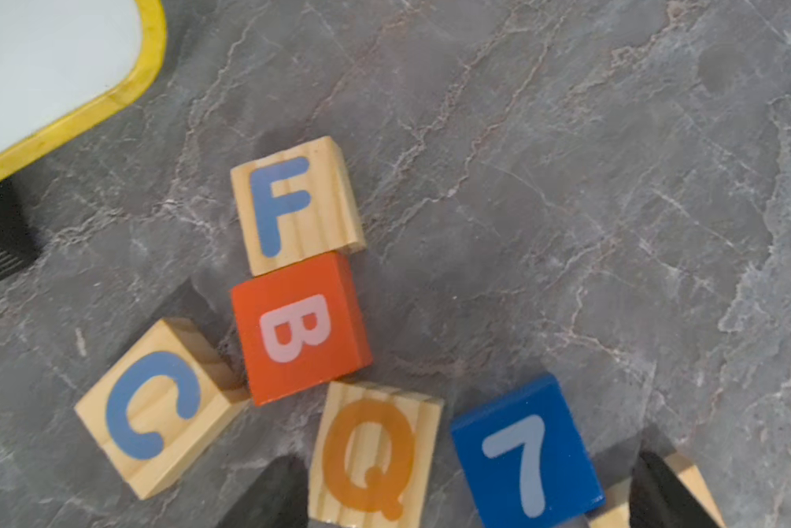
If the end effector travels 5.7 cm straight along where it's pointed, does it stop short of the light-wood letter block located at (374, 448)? no
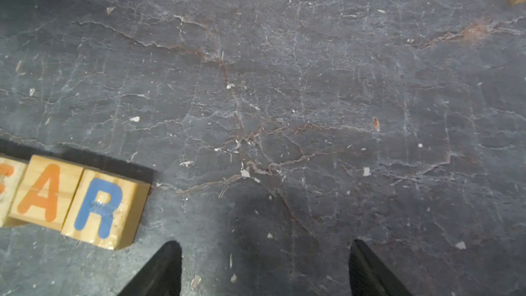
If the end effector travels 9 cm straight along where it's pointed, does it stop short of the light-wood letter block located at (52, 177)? no
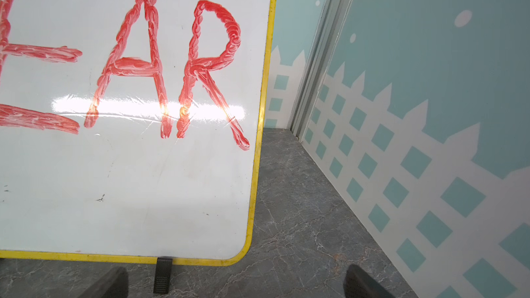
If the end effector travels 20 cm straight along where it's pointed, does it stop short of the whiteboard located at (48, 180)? no
